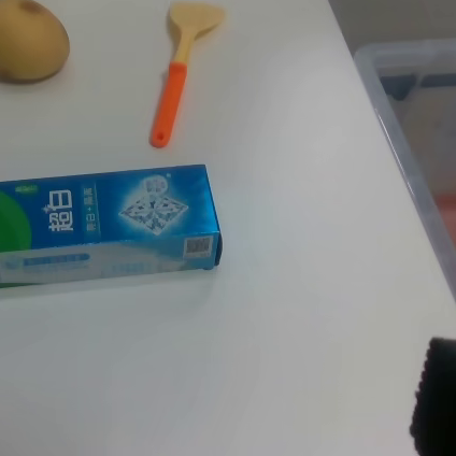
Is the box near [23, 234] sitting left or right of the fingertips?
It's left for the box near [23, 234].

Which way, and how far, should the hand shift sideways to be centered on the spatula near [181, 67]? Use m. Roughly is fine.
About 0.04 metres right, I think.

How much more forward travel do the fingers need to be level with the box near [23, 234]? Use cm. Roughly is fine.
Looks like 27 centimetres.

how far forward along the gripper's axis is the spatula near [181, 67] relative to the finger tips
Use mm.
Something like 443 millimetres.

